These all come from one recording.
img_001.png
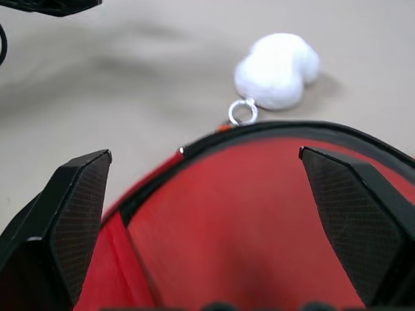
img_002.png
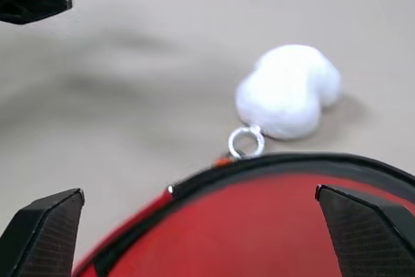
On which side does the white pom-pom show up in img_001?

Right

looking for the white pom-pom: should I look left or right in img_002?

Right

